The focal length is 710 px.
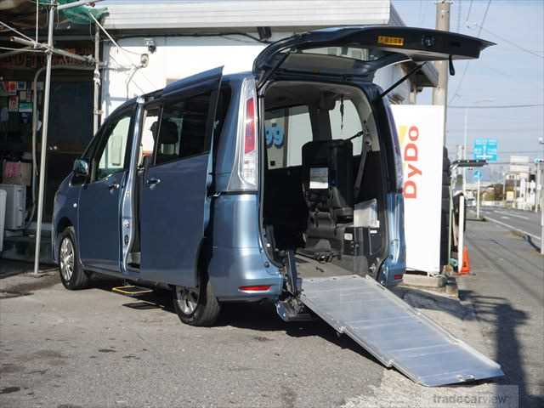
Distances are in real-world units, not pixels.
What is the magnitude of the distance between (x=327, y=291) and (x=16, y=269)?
599cm

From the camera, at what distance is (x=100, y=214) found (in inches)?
321

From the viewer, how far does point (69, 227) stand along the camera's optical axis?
29.8ft

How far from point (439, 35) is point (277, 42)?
137cm

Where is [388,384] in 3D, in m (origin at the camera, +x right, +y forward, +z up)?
(0.87, 5.30, -1.35)

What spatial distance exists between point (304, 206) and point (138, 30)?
5974 mm

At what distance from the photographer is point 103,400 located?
4641 millimetres

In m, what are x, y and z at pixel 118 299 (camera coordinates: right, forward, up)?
(-1.84, 8.50, -1.15)

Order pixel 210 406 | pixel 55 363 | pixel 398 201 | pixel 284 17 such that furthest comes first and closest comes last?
pixel 284 17, pixel 398 201, pixel 55 363, pixel 210 406

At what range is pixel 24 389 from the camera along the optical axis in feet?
15.8

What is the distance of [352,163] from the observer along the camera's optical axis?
7.51 metres

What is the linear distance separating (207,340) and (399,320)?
5.66ft

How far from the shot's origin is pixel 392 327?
6.03 m

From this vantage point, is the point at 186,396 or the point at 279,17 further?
the point at 279,17

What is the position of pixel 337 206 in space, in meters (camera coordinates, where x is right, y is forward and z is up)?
(0.68, 7.46, -0.03)

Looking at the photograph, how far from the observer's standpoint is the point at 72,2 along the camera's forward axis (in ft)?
34.0

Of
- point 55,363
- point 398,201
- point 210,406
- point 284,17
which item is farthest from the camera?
point 284,17

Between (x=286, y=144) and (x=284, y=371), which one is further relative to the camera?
(x=286, y=144)

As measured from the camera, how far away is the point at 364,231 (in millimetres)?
7223

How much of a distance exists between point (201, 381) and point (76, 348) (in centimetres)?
142

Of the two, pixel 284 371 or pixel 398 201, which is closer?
pixel 284 371

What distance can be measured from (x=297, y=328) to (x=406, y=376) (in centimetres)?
190

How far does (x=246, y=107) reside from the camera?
630 centimetres
